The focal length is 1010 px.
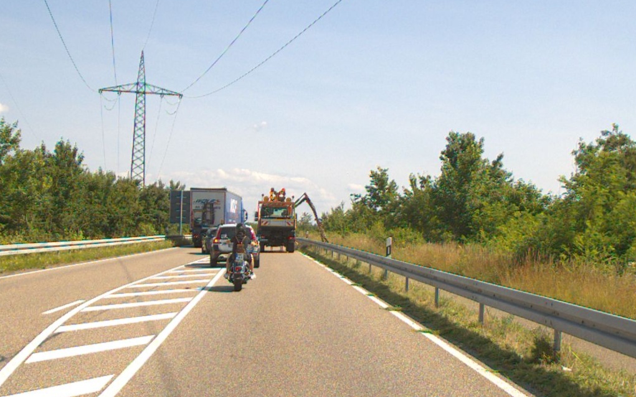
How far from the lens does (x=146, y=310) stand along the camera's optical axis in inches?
701

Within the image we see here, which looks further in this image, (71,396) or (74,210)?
(74,210)

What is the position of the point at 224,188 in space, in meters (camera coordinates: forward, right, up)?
(70.53, -6.57, 0.65)

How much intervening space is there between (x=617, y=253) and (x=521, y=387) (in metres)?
18.9

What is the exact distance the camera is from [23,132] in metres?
46.8

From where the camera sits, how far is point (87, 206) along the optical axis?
73.6 m

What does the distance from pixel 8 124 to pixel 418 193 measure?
109ft

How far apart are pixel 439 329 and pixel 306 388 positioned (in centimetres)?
578

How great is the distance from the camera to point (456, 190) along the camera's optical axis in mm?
63235

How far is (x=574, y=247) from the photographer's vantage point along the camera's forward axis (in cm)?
2871

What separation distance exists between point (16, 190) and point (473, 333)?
124 ft

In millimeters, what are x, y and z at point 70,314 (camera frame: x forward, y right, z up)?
(16600, -4139, -1848)

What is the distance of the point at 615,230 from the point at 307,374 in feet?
71.2

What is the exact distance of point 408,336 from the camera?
559 inches

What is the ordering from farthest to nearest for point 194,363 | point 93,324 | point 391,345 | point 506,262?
point 506,262 → point 93,324 → point 391,345 → point 194,363

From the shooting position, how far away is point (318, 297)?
21754mm

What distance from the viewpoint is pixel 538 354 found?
37.5ft

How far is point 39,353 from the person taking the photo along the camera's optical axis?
11.6 metres

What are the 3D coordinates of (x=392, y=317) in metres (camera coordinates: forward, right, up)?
(17.30, 1.27, -1.94)

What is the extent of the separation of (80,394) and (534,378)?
14.7 ft

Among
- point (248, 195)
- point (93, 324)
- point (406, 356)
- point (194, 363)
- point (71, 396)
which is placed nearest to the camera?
point (71, 396)

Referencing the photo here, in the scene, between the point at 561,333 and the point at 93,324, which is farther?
the point at 93,324

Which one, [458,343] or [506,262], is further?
[506,262]
